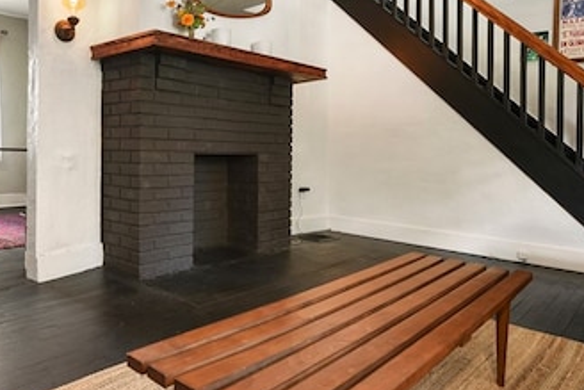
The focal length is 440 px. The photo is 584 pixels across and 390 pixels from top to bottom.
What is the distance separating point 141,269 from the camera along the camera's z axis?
277 centimetres

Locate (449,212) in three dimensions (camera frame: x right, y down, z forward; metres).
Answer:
(1.33, 0.11, 4.36)

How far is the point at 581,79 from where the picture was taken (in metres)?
3.54

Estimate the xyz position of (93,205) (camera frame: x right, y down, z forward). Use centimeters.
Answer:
(-140, 7, 290)

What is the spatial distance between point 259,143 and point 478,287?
6.93 feet

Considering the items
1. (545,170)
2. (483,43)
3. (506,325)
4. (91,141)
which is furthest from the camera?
(483,43)

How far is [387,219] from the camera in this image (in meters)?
4.69

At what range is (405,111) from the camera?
449 centimetres

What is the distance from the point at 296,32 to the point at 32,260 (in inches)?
111

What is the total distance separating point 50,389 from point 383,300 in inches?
46.3

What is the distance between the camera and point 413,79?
14.5 feet

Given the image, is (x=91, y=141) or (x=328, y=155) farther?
(x=328, y=155)

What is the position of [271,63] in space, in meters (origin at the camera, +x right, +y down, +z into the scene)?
(-0.18, -1.01, 3.28)

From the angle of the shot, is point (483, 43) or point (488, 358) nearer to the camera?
point (488, 358)

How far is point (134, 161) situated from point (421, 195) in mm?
2816

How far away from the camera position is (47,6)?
2.45 metres

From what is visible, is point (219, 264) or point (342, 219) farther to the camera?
point (342, 219)

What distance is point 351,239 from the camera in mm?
4516

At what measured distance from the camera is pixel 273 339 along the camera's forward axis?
1223mm

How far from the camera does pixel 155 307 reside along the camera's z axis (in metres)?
2.32

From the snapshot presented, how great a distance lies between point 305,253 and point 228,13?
6.64ft

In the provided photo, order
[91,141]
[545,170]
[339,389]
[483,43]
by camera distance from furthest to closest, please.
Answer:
[483,43] → [545,170] → [91,141] → [339,389]

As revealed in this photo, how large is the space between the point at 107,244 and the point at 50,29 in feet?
4.95
